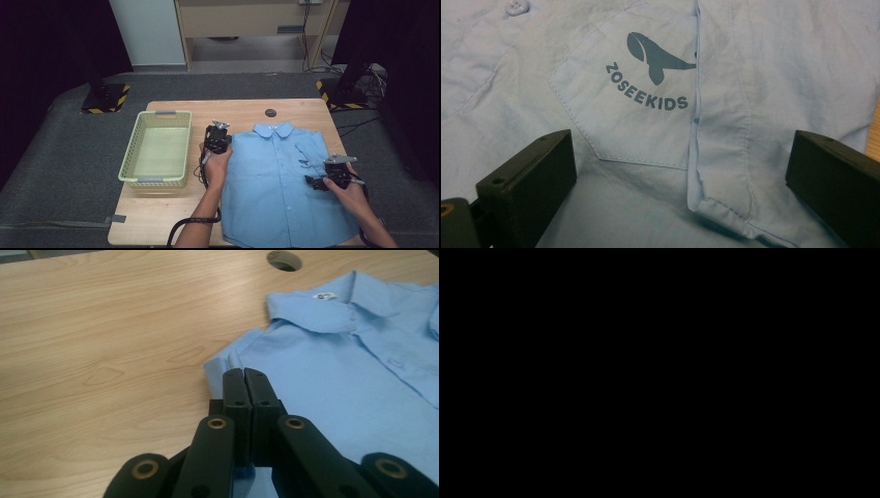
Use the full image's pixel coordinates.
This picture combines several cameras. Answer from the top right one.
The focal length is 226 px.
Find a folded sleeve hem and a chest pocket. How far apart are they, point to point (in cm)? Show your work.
Folded sleeve hem: pixel (722, 170), depth ≈ 8.5 cm
Chest pocket: pixel (632, 103), depth ≈ 11.1 cm
Offset across the image ≈ 4.6 cm
Depth offset = 11.1 - 8.5 = 2.6 cm
Distance = √(offset across the image² + depth offset²) = √(4.6² + 2.6²) = 5.3 cm
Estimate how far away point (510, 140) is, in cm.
9.1
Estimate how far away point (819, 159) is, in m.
0.071
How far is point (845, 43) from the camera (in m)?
0.116
